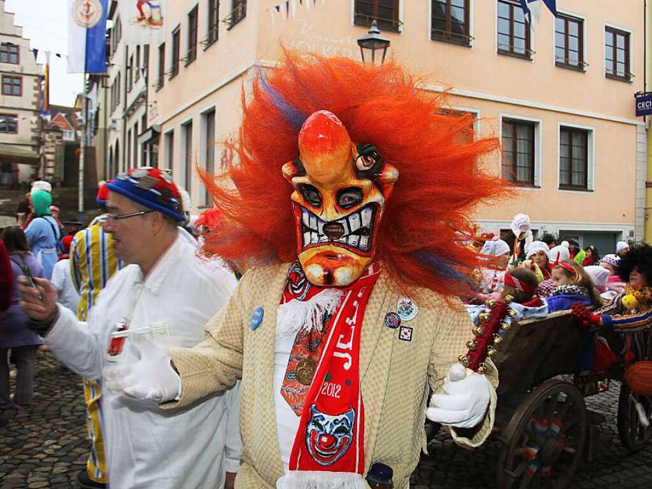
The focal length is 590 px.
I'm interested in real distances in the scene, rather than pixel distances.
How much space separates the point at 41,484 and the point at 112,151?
25.4 m

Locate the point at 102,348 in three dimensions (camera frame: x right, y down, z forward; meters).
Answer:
(-0.88, 0.41, 2.32)

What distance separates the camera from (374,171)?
1.79 metres

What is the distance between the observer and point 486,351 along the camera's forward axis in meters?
1.53

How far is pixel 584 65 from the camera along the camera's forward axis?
13766 mm

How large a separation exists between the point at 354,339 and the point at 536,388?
86.7 inches

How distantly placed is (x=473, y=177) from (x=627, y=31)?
15381 millimetres

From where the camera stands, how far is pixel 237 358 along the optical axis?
1.91m

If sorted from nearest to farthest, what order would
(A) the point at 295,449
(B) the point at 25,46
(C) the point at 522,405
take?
(A) the point at 295,449 < (C) the point at 522,405 < (B) the point at 25,46

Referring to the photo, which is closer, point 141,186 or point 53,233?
point 141,186

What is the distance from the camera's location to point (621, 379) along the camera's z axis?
13.8 feet

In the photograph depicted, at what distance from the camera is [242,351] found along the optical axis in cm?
192

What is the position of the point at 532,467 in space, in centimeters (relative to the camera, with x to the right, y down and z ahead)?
(119, 128, 337)

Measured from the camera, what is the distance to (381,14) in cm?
1085

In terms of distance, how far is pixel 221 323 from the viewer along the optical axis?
6.22ft

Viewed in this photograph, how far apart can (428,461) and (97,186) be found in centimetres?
2334

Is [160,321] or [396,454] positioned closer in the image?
[396,454]

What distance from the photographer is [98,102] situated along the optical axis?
31766 millimetres

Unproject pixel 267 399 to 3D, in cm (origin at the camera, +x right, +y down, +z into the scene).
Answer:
(-17, 45, 170)

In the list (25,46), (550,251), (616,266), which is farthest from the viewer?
(25,46)

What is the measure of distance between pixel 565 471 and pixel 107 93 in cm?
2877

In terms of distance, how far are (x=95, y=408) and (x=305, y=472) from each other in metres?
1.62

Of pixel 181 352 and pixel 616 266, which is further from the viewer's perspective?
pixel 616 266
